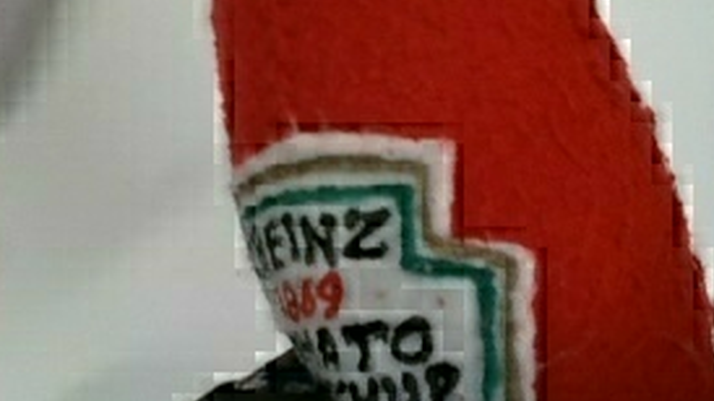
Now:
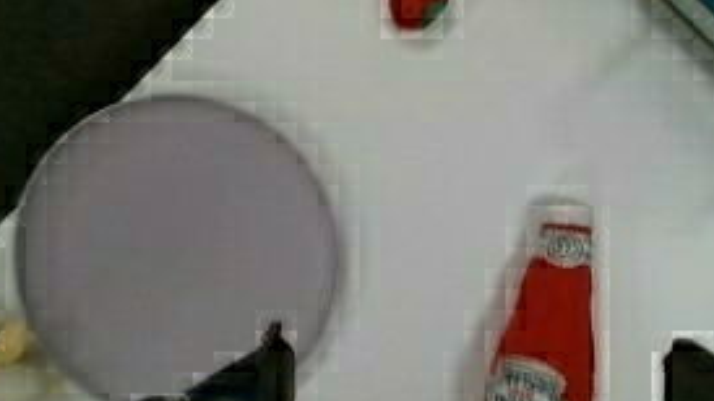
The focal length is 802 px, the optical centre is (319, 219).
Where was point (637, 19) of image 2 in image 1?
out of view
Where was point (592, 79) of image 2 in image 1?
out of view
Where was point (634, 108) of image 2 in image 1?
out of view
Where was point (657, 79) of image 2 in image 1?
out of view
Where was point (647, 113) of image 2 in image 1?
out of view
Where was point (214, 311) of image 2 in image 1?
out of view
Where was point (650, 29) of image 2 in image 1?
out of view
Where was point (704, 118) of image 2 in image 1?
out of view
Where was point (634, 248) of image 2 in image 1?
out of view
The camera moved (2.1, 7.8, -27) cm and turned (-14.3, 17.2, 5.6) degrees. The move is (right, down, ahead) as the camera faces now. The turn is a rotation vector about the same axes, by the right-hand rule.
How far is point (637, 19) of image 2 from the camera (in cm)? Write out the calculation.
Same point in image 1: out of view, so can't triangulate
Estimated depth ≈ 55.6 cm
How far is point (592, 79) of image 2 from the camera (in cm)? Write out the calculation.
Same point in image 1: out of view, so can't triangulate
Estimated depth ≈ 55.6 cm
